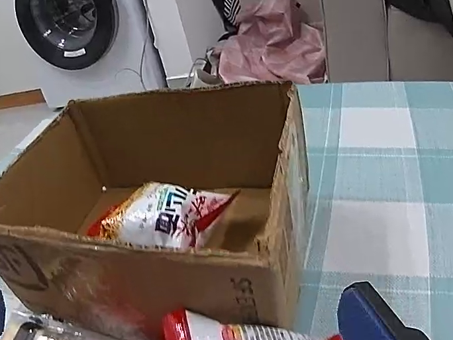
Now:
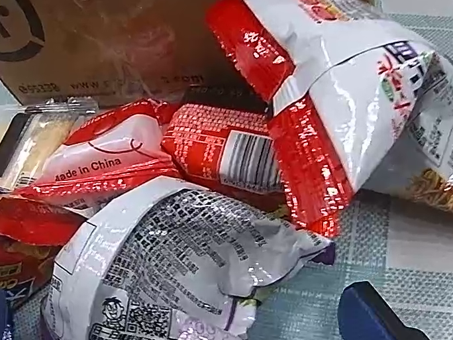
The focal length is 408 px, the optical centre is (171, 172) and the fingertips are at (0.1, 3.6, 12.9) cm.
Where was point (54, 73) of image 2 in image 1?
[54, 304]
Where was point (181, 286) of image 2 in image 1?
out of view
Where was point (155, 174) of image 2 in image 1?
out of view
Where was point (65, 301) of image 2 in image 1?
out of view
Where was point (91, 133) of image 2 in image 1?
out of view
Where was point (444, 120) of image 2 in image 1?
out of view
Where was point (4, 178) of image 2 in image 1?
out of view
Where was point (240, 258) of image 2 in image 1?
out of view
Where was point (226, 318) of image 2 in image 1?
out of view
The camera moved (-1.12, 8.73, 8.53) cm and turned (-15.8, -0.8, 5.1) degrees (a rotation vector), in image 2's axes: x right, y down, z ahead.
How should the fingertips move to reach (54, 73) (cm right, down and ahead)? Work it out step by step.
Match in image 1: (54, 304)
Lens distortion: too large to triangulate
Depth by eye ≈ 23.9 cm
Right of the camera ≈ -7.2 cm
Down from the camera ≈ -6.1 cm
From the fingertips = (right, down, depth) - fingertips = (-7.2, -6.1, 23.9) - (0.1, 3.6, 12.9) = (-7.3, -9.7, 11.0) cm
Between the fingers? no
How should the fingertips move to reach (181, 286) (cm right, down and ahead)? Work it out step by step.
Match in image 1: out of view, so can't triangulate
Depth by eye ≈ 12.8 cm
Right of the camera = (x - centre x) × depth / focal length = (181 - 171) × 12.8 / 408 = 0.3 cm
Down from the camera = (y - centre y) × depth / focal length = (286 - 172) × 12.8 / 408 = 3.6 cm
From the fingertips = (right, down, depth) - fingertips = (0.3, 3.6, 12.8) - (0.1, 3.6, 12.9) = (0.2, 0.0, -0.1) cm
Between the fingers? yes
